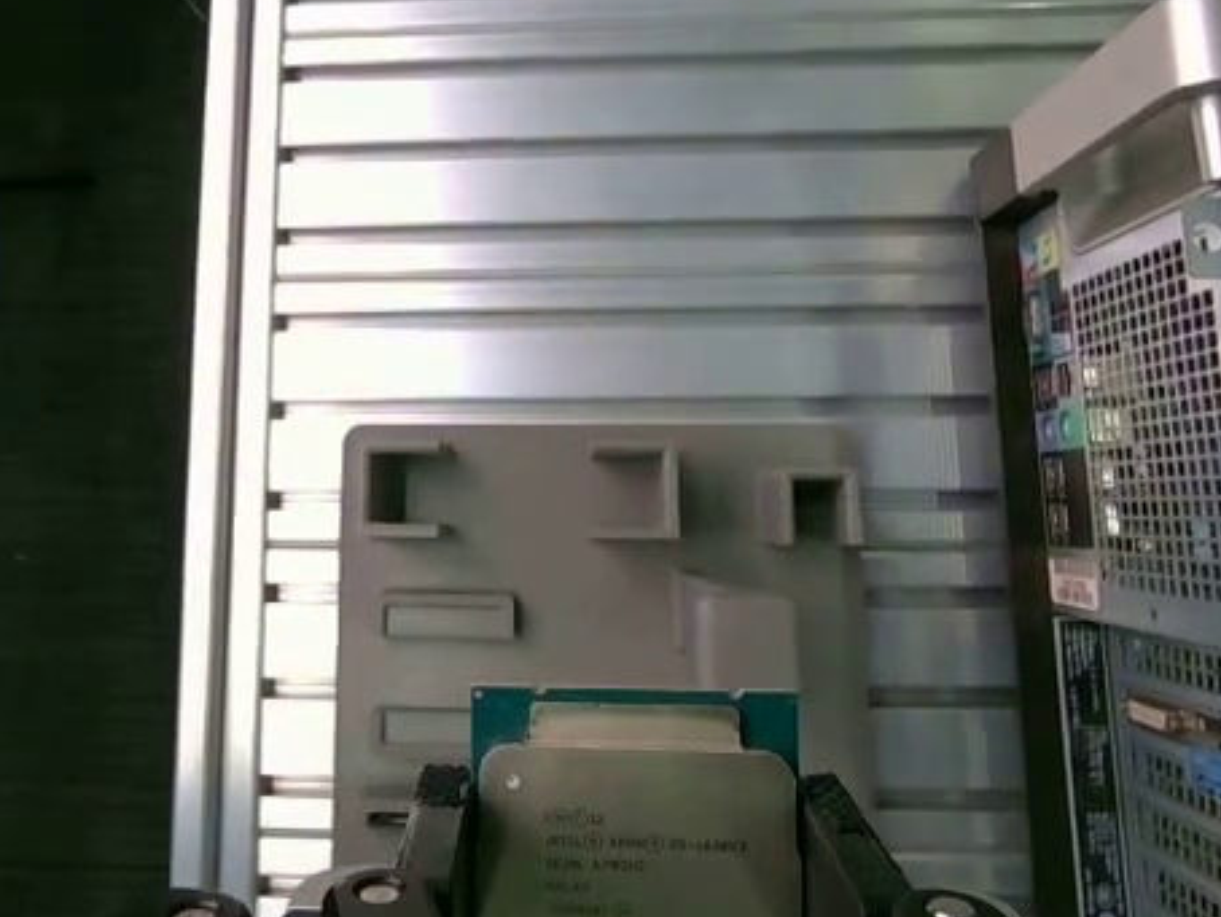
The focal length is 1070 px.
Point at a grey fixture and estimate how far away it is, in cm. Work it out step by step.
Location: (528, 544)
Edge pixels: (337, 645), (867, 645)
Size in the image = 867 − 337 = 530 px
Real size ≈ 21.9 cm
Depth = focal length × real size ÷ size in the image = 1070 × 21.9 ÷ 530 = 44.2 cm
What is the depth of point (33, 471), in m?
1.333
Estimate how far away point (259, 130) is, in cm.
50.0
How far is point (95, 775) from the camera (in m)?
1.251
